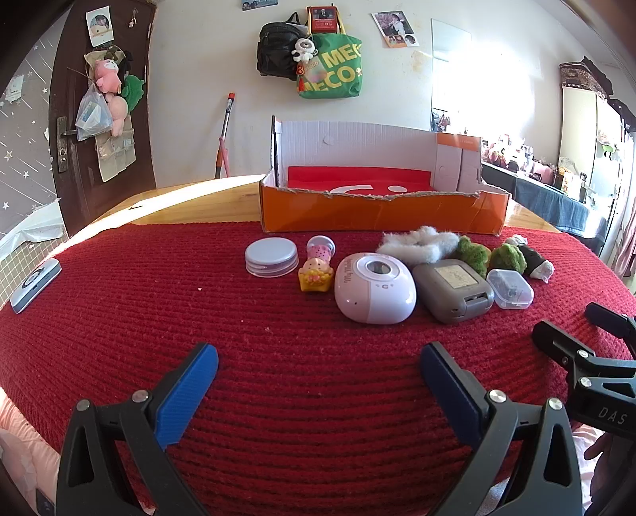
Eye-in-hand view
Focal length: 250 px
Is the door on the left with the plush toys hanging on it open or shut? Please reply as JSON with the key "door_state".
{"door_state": "open"}
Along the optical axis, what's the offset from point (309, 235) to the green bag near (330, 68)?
62.9 centimetres
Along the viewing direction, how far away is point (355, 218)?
21.6 centimetres
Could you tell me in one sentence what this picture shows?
A gripper reaches over a table covered with a red ribbed cloth, where small items are lined up in front of a cardboard box in a lived-in room.
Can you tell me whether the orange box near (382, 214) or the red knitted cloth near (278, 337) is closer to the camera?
the red knitted cloth
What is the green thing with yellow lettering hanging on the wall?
A tote bag
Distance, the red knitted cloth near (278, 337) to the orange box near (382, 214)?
14.6 centimetres
